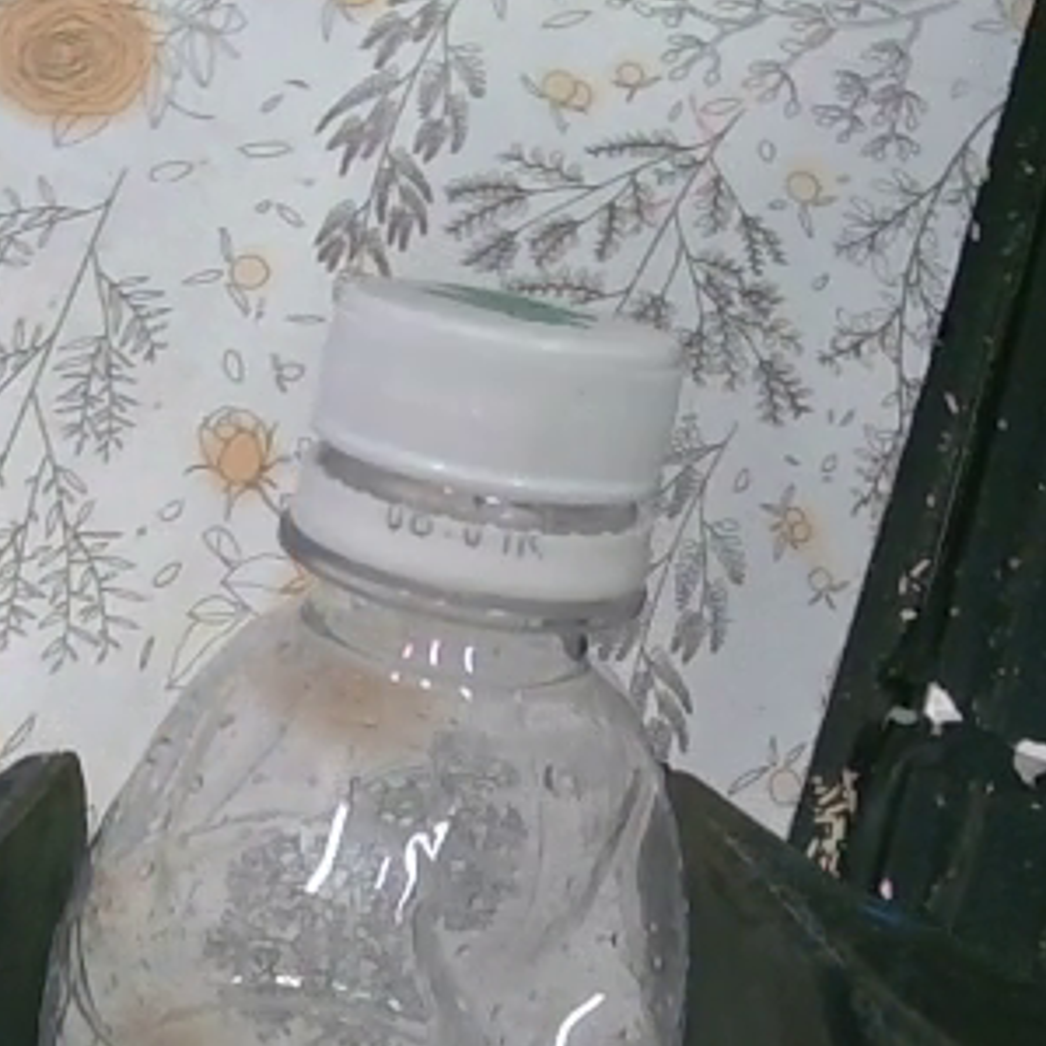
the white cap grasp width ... 1.1 in
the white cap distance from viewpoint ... 3.9 in
